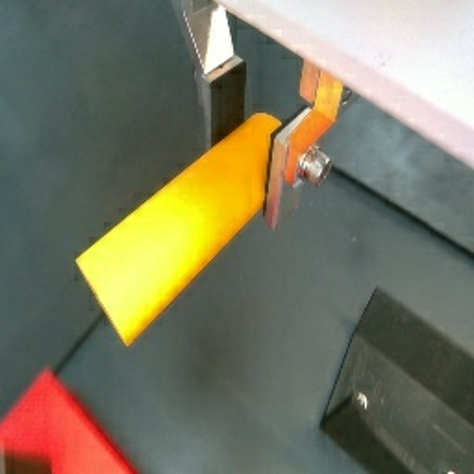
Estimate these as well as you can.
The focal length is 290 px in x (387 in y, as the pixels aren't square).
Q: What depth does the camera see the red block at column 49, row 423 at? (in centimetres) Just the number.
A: 20.0
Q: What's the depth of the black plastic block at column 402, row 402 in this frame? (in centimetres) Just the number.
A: 25.5
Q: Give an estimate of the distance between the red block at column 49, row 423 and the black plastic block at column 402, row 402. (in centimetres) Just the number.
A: 28.5
